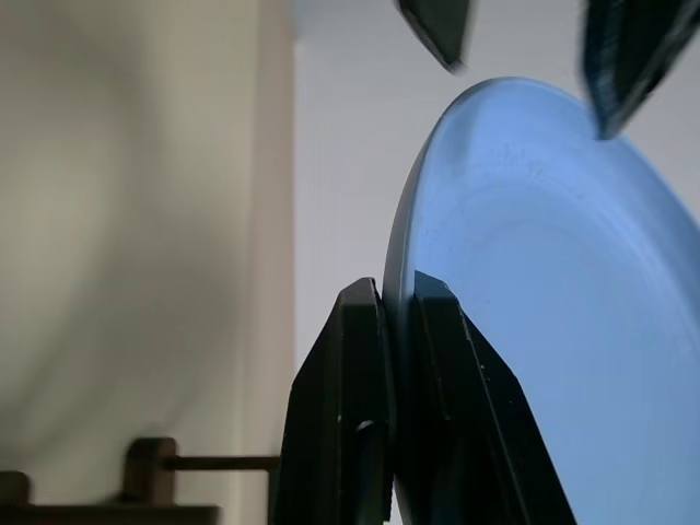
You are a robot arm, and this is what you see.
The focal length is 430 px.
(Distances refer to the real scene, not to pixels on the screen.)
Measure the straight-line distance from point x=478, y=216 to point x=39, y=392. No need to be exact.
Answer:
20 cm
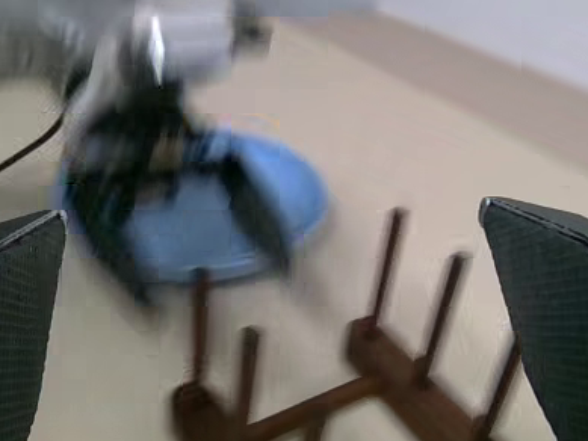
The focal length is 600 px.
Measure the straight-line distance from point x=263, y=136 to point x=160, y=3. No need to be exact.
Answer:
29 cm
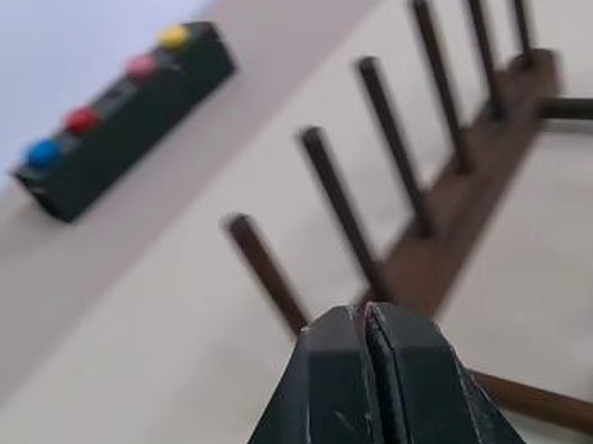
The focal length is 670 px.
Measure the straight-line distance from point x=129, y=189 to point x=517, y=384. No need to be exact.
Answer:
31 cm
